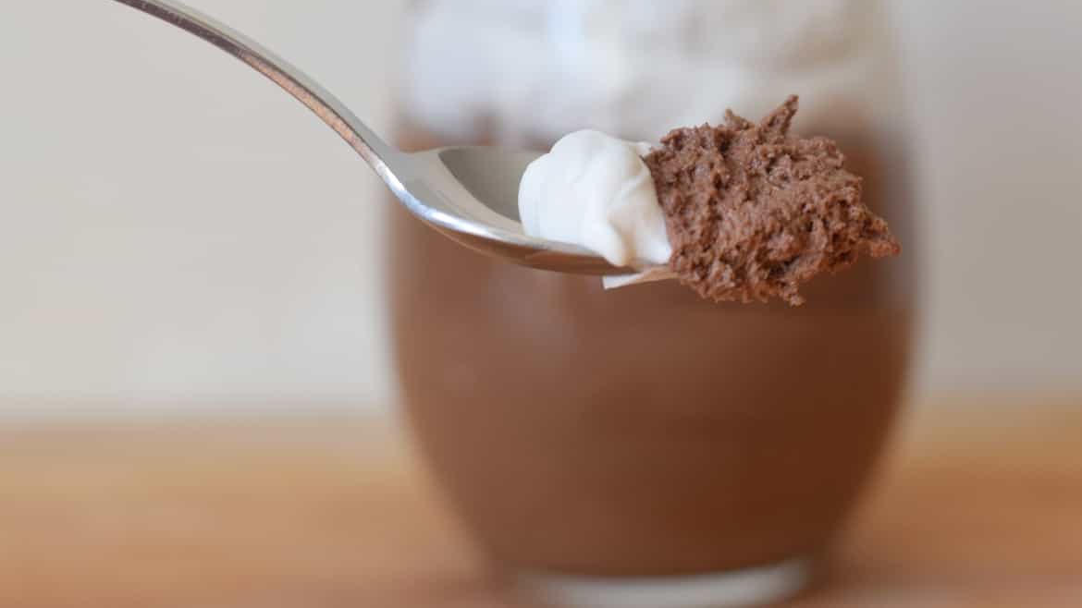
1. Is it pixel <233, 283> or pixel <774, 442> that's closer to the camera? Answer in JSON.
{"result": "pixel <774, 442>"}
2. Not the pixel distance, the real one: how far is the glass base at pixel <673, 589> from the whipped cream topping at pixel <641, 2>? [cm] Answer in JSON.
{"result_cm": 10.1}
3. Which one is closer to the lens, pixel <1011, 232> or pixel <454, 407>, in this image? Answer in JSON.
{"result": "pixel <454, 407>"}
